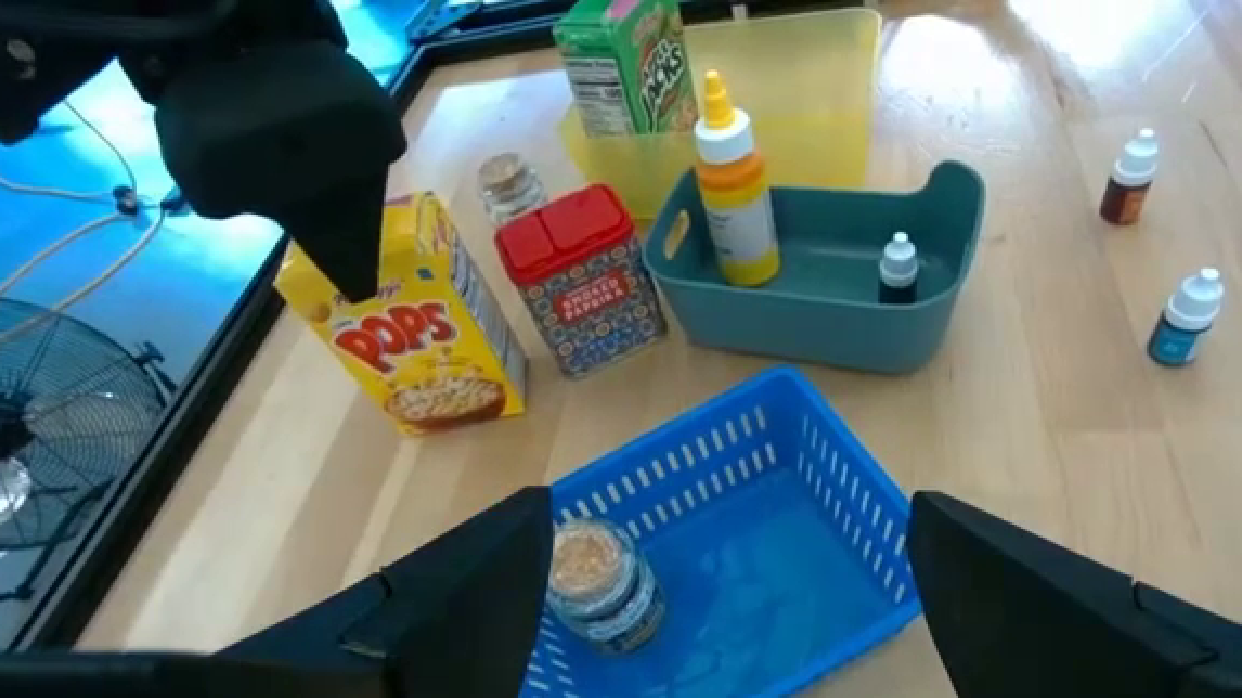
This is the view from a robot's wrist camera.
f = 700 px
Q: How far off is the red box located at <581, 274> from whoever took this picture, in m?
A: 0.344 metres.
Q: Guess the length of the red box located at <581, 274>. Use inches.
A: 3.6 inches.
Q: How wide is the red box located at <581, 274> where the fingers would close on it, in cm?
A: 6.0 centimetres.
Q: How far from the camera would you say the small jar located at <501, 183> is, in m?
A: 0.426 metres.
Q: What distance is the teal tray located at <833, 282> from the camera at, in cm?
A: 38.7 centimetres.
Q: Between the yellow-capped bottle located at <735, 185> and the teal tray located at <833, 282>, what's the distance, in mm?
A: 82 millimetres.
